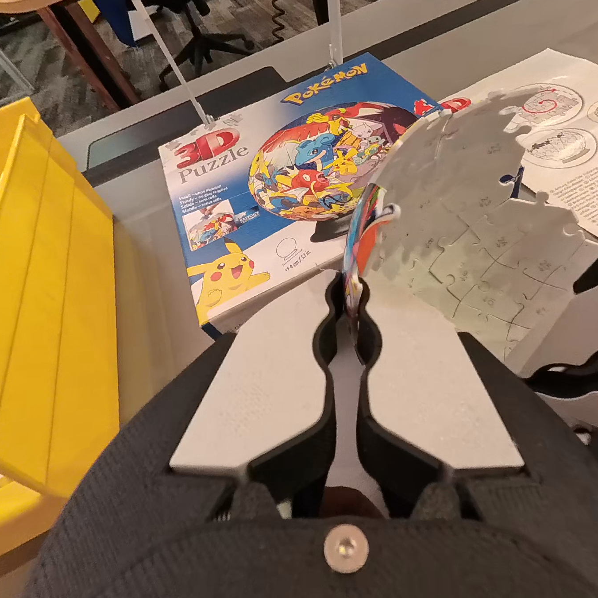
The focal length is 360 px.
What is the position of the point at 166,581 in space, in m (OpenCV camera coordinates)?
(-0.016, 0.036, 0.049)

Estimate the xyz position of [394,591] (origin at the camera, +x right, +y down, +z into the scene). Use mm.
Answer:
(13, 37, 43)

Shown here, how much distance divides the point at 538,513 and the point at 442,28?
51.7 cm

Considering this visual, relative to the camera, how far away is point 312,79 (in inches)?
11.64

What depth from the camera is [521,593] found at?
0.133ft

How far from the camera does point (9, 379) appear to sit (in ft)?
0.54

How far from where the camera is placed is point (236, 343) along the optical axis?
0.308ft

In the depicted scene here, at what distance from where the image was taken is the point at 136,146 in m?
0.45

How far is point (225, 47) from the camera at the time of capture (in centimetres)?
232.2

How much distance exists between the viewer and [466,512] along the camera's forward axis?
55mm

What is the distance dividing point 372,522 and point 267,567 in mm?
15

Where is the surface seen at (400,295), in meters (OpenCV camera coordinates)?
(0.032, -0.001, 0.105)

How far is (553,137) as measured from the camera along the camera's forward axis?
0.24m

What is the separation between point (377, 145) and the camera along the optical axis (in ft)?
0.73
